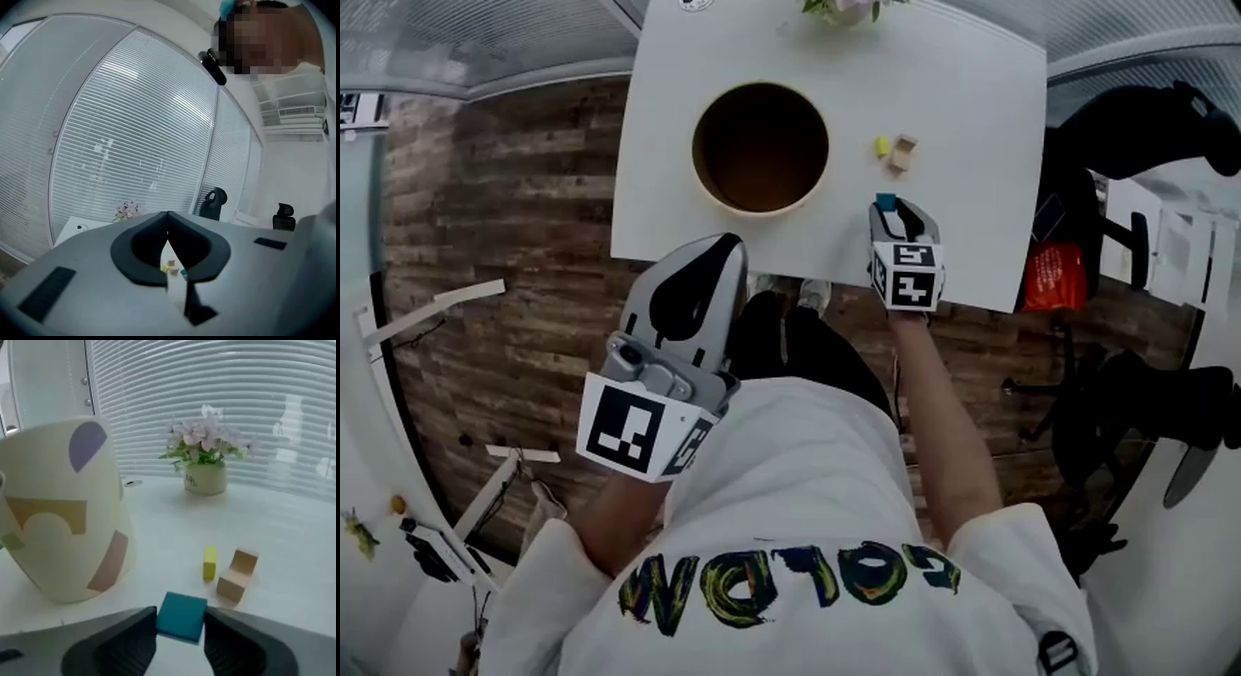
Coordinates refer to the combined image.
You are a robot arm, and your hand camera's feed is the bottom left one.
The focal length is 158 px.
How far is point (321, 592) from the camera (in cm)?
16.3
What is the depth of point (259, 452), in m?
0.41
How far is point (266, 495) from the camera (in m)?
0.39
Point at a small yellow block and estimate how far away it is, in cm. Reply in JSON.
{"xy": [211, 562], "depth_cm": 18.2}
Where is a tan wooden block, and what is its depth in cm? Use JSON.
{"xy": [237, 576], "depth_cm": 16.9}
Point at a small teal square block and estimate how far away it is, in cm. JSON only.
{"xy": [183, 616], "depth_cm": 10.6}
